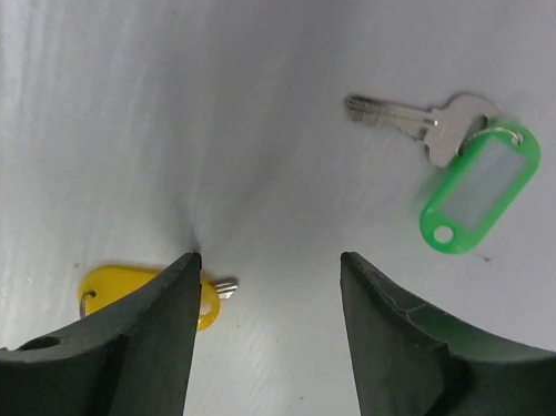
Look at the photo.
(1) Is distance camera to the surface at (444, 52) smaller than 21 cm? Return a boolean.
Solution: True
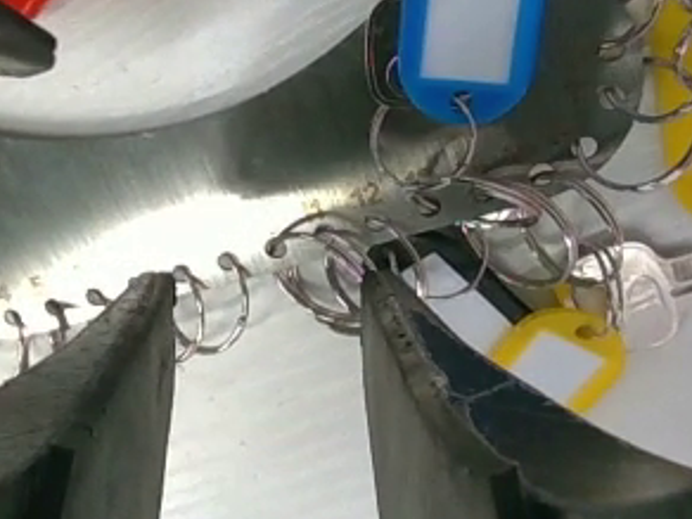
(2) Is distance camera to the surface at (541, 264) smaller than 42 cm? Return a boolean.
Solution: True
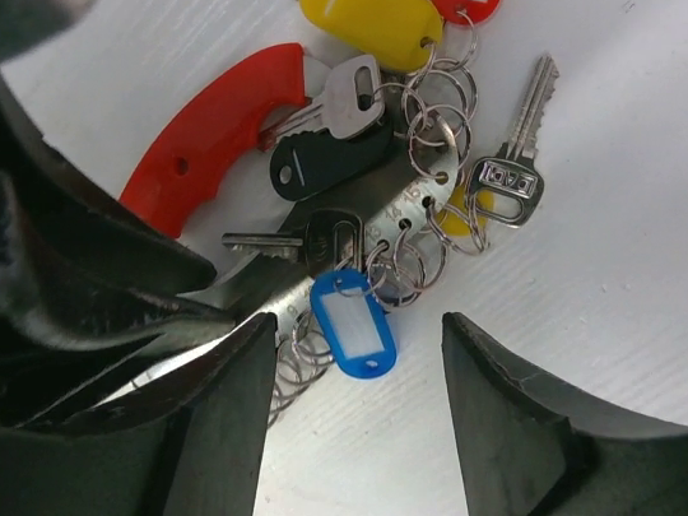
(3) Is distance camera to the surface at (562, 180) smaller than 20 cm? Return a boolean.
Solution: True
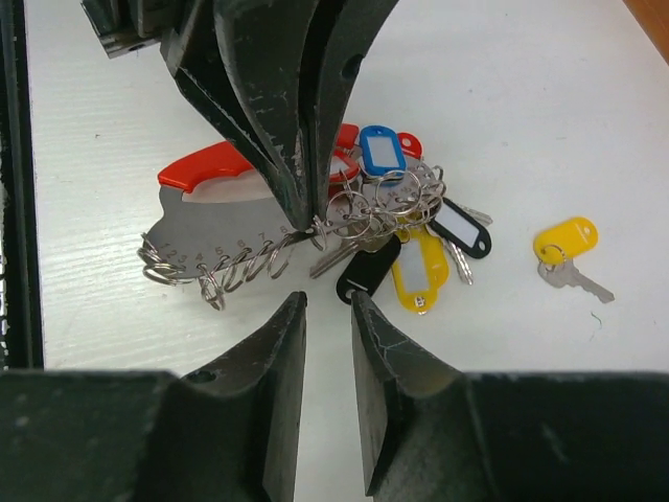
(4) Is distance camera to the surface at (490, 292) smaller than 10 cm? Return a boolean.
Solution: False
